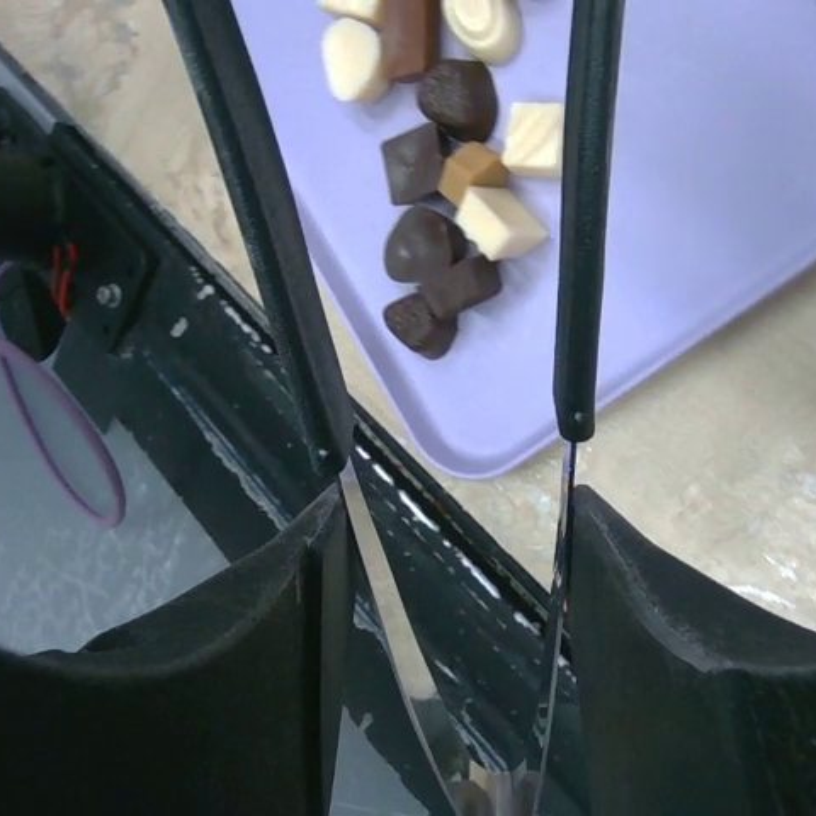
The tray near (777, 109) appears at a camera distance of 24.0 centimetres.
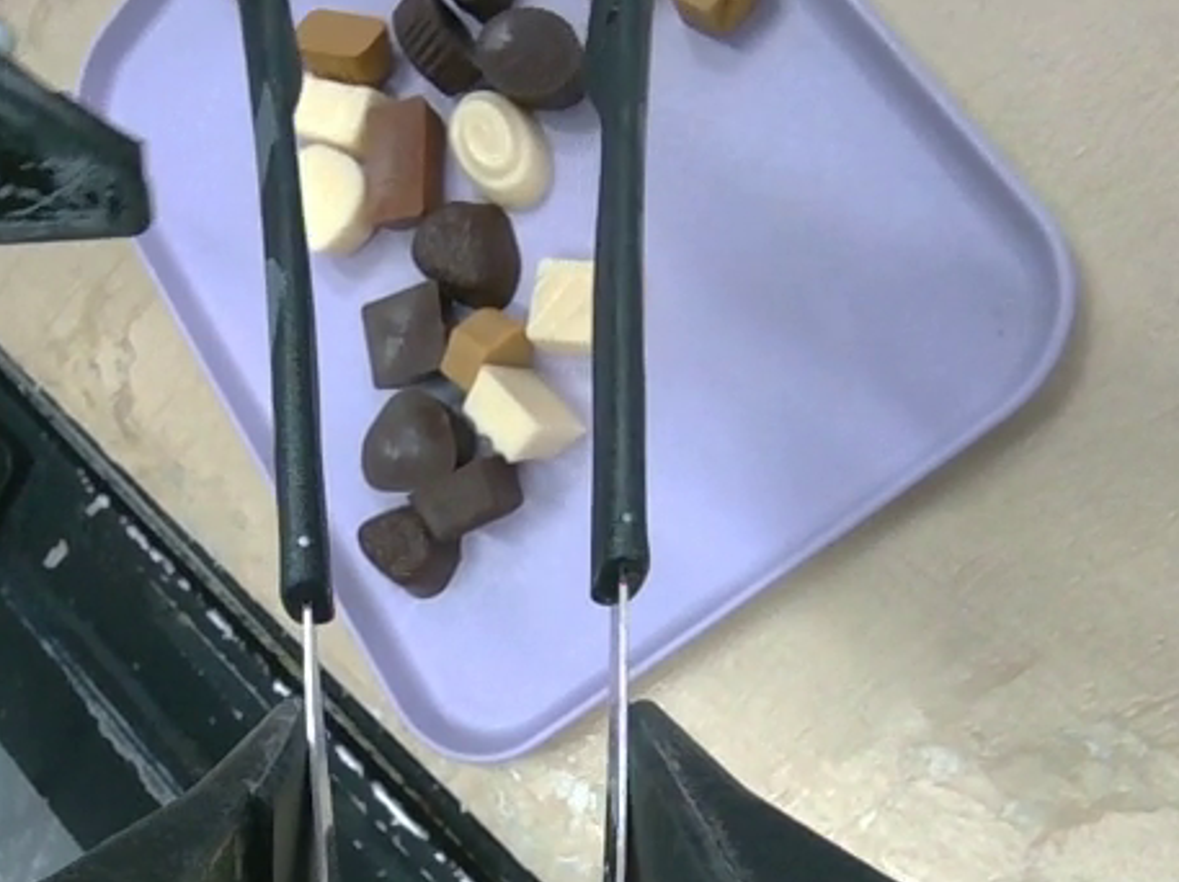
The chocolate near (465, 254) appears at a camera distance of 32.9 centimetres.
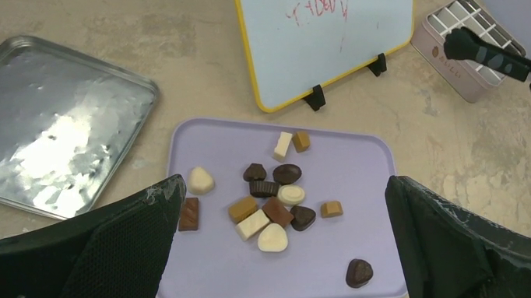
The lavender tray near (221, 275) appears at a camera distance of 35.7 centimetres.
